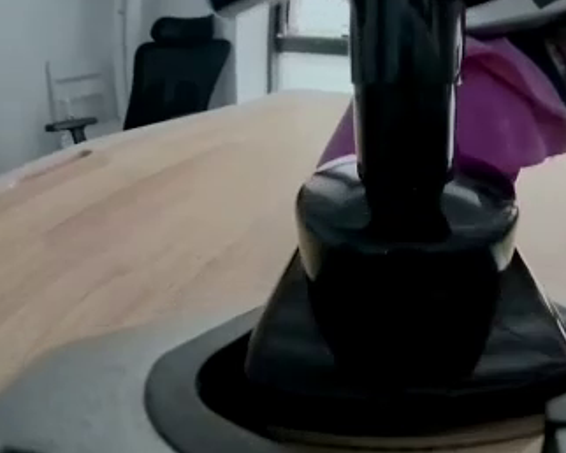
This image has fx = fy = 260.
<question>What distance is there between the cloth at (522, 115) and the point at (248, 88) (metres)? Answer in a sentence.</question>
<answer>The point at (248, 88) lies at a distance from the cloth at (522, 115) of about 1.439 metres.</answer>
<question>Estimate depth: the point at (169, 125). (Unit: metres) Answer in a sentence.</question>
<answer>The point at (169, 125) lies at roughly 0.448 metres from the camera.</answer>
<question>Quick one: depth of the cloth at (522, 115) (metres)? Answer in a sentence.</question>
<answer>From the lens, the cloth at (522, 115) is about 0.096 metres away.</answer>
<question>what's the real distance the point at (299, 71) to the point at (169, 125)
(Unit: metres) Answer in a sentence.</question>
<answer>From the point at (299, 71) to the point at (169, 125) it is 1.185 metres.</answer>
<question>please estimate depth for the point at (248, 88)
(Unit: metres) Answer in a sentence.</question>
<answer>Along the camera's viewing axis, the point at (248, 88) is 1.338 metres out.</answer>
